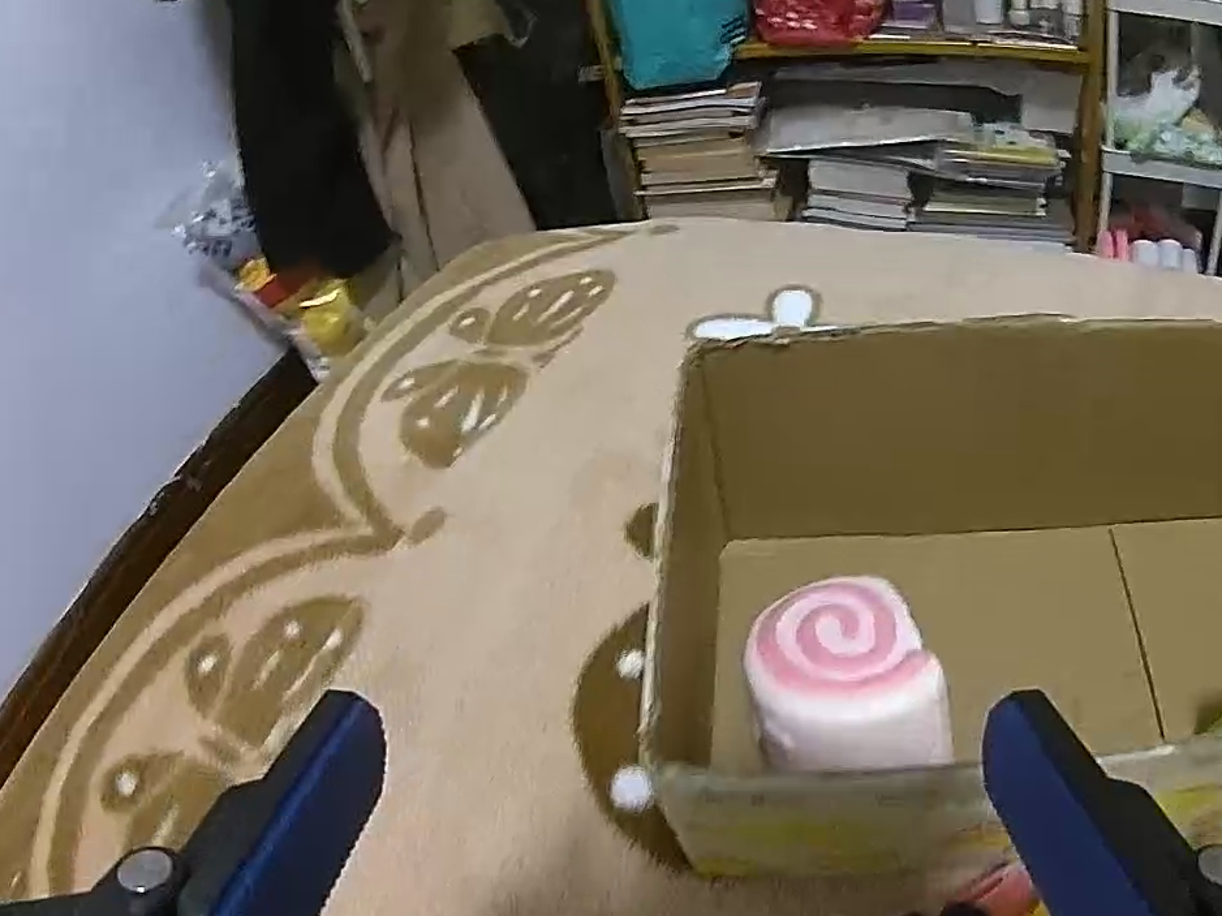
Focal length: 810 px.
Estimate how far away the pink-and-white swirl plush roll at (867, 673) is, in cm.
22.4
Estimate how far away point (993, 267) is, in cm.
48.4
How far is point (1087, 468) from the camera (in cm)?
28.5
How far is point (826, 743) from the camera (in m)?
0.203
